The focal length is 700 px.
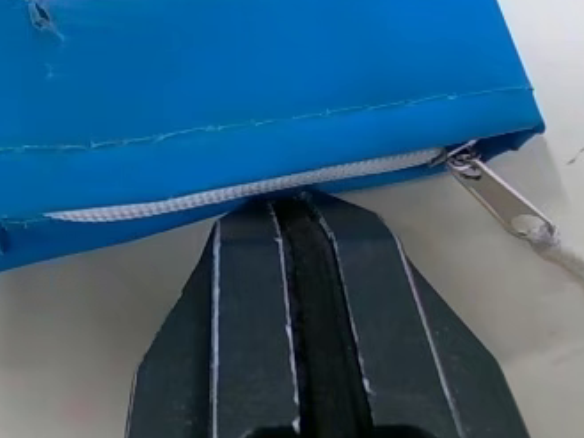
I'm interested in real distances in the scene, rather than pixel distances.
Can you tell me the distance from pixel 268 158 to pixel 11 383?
4.4cm

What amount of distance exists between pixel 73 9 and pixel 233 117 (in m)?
0.025

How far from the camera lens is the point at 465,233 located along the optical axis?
0.106 metres

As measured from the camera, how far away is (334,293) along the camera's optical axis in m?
0.072

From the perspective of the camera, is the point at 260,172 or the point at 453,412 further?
the point at 260,172

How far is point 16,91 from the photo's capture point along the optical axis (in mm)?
81

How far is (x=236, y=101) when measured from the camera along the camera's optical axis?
89 millimetres

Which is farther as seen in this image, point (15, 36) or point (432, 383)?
point (15, 36)

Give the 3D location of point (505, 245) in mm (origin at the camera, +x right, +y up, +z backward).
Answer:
(32, -4, -108)

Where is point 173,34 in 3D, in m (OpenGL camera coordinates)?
(-0.016, 0.024, -0.090)

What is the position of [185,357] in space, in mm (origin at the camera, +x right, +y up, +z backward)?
(-10, -13, -68)

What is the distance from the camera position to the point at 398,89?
0.311 ft

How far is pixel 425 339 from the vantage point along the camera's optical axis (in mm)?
67

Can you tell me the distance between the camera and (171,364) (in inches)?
2.68

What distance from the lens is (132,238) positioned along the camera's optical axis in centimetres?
9.1

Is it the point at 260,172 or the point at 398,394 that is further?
the point at 260,172

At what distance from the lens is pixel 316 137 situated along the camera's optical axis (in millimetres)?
90

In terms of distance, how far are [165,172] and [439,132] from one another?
0.037 m

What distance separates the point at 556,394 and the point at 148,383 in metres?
0.064

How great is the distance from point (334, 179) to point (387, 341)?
1.34 inches

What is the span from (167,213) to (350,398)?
1.46 inches
